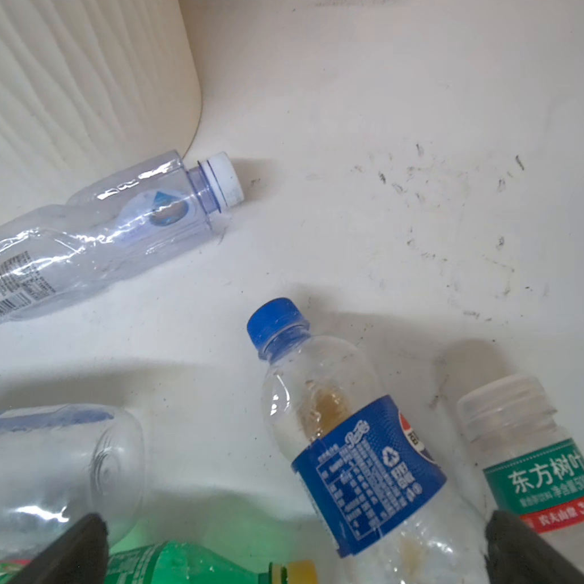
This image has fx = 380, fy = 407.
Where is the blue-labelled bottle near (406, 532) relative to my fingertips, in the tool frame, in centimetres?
4.2 to the right / 4.4 down / 3.4 forward

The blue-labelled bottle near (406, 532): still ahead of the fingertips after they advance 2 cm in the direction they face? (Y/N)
Y.

